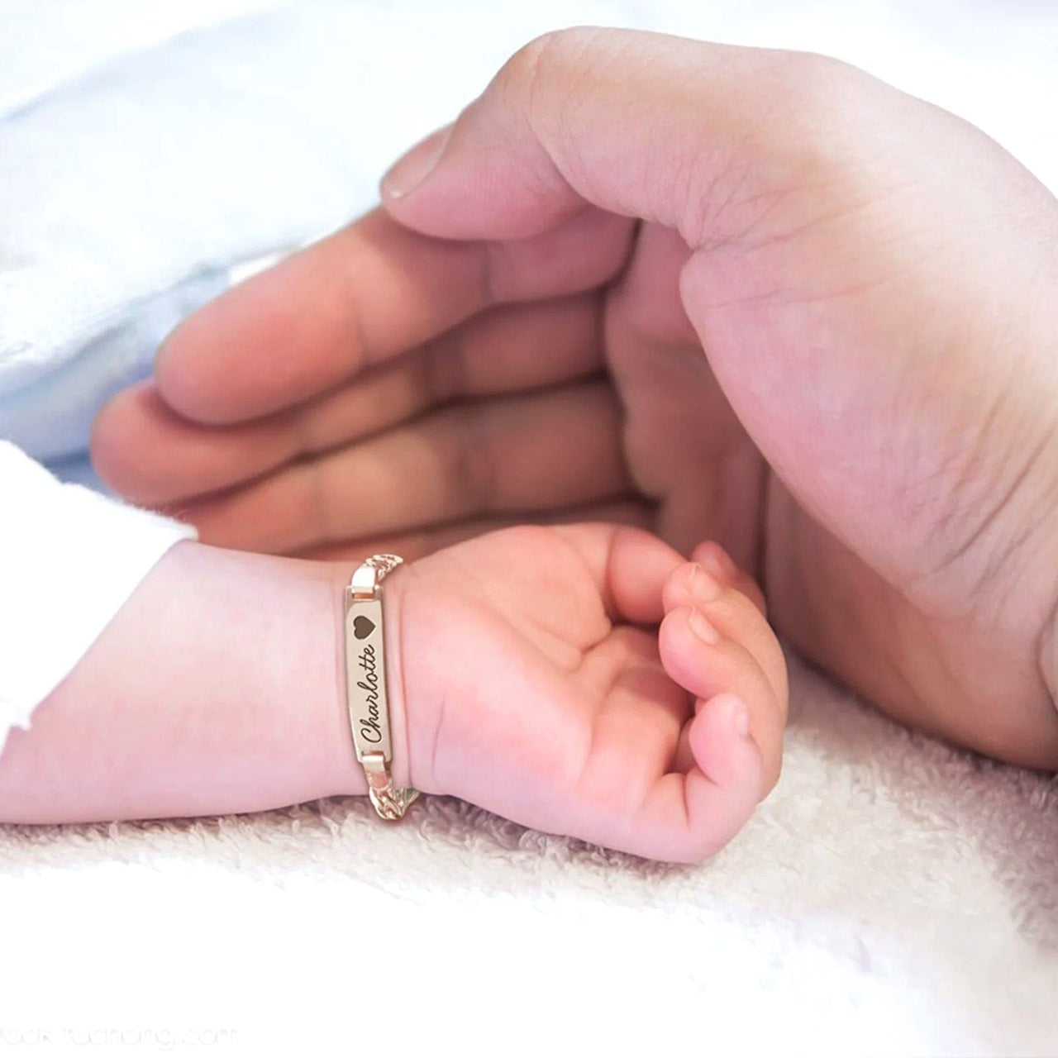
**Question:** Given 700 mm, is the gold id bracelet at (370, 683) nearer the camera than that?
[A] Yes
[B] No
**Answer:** A

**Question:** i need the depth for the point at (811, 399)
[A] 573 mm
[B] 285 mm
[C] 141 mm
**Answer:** B

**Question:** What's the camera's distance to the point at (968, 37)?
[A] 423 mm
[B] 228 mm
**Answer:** A

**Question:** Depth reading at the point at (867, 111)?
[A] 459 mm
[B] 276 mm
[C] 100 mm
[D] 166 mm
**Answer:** B

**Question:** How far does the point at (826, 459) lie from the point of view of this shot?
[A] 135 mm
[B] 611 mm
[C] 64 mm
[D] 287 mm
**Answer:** D

